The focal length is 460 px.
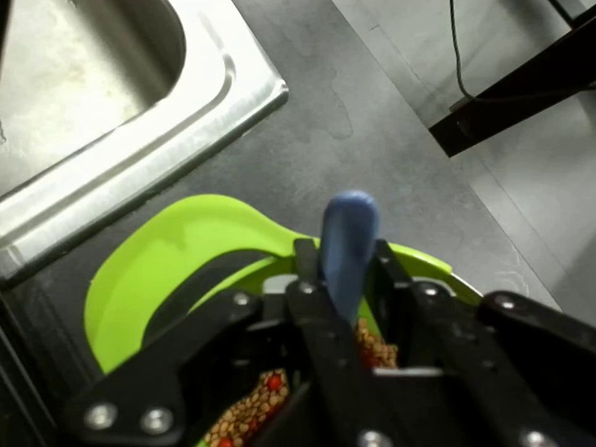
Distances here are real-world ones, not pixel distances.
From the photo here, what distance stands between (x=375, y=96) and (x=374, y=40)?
113.0 cm

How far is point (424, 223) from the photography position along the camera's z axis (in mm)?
298

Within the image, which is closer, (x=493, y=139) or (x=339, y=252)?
(x=339, y=252)

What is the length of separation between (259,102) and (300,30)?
0.059 metres

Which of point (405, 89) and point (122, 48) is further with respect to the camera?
point (405, 89)

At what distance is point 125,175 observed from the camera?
259mm

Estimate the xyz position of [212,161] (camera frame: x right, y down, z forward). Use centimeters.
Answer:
(-5.3, -3.8, 27.7)

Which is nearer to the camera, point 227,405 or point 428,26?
point 227,405

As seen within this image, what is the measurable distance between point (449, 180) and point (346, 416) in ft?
0.838

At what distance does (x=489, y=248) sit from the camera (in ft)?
0.997

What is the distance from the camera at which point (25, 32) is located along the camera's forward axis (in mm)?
384

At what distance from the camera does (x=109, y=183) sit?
25.7 centimetres

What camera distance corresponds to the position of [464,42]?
4.581 ft

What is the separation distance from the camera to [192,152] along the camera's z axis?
0.269 meters

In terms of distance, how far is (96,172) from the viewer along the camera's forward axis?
0.840ft

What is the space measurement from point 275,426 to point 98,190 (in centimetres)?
21.3

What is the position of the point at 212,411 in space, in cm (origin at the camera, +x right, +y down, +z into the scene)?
(-2.0, 4.4, 10.5)
